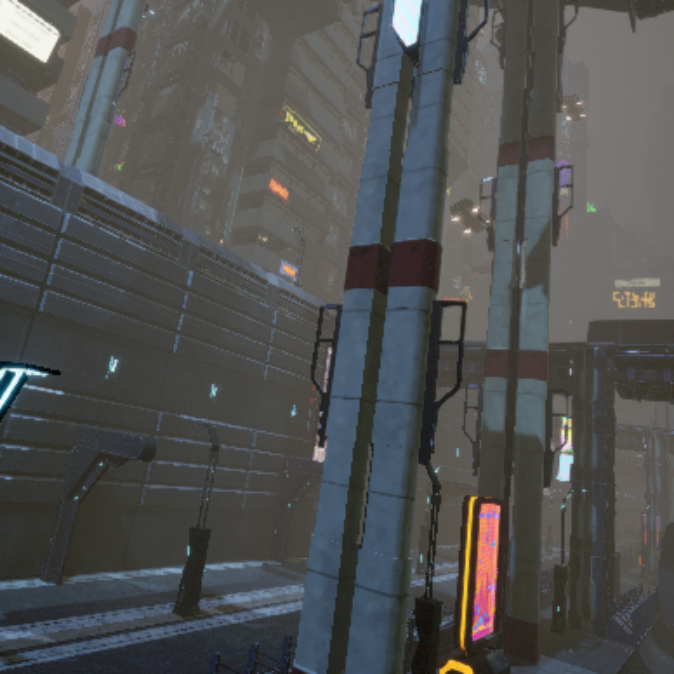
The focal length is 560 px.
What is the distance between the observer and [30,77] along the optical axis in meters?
29.1

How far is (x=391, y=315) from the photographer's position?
40.7 ft

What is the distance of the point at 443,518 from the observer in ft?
153

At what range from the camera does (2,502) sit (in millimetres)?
16805

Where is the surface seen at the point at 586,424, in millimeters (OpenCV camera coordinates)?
(12155, 4180, 29271)

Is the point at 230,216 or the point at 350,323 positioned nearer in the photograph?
the point at 350,323

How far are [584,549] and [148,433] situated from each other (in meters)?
20.8

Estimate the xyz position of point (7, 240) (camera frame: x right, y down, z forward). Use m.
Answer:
(-10.47, -3.07, 16.55)

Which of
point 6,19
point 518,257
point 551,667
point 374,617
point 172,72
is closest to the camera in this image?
point 374,617

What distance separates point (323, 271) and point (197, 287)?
123ft

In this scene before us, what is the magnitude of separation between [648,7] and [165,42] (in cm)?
3340

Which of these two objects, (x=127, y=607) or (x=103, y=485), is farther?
(x=103, y=485)

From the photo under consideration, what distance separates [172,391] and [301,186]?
28.4m

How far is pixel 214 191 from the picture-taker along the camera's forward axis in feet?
129

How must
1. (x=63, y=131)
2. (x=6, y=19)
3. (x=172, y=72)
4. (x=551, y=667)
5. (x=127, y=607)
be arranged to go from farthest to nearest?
(x=63, y=131) > (x=172, y=72) > (x=6, y=19) > (x=551, y=667) > (x=127, y=607)

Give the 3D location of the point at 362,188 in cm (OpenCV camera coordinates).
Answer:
(60, -374, 1371)

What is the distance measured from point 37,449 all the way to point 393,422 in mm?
12583

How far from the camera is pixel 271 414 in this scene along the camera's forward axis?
1110 inches

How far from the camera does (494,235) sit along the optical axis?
23475 mm

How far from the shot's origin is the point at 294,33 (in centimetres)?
4338

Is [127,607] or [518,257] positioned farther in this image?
[518,257]

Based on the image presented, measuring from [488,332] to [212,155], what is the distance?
26.0 meters

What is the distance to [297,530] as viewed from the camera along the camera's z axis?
30149mm
